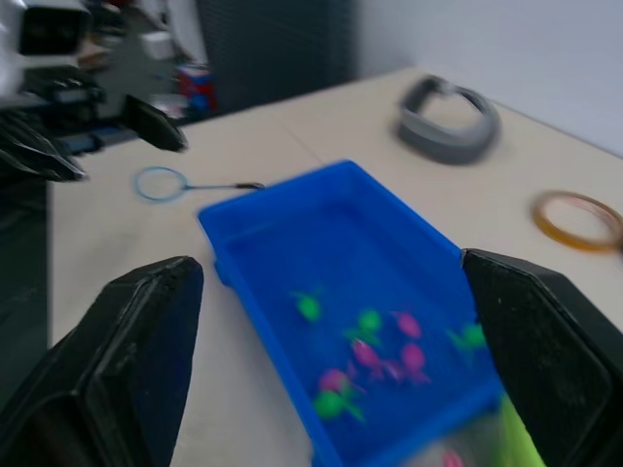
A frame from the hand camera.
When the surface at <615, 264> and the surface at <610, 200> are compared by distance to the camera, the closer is the surface at <615, 264>.
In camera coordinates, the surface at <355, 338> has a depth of 13 inches.
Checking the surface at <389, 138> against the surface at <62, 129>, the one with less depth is the surface at <62, 129>.
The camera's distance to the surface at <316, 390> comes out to 12 inches.
